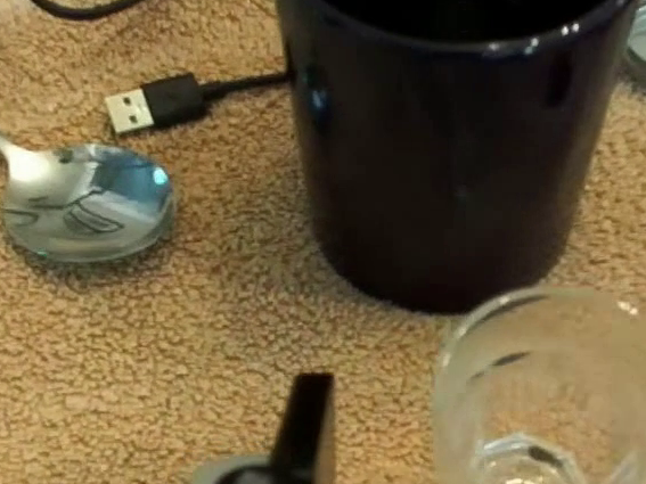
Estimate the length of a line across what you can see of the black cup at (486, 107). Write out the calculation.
Actual size ≈ 7.3 cm
Endpoints: (294, 107), (608, 107)
Apparent size = 608 - 294 = 314 px
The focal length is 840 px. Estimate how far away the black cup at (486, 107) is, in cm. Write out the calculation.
Distance = focal length · actual size / apparent size = 840 · 7.3 / 314 = 19.5 cm
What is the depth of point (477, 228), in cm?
20.6
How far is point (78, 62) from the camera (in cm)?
28.8
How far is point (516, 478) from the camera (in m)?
0.205
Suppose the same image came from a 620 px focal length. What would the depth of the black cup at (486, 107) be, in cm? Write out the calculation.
Distance = focal length · actual size / apparent size = 620 · 7.3 / 314 = 14.4 cm
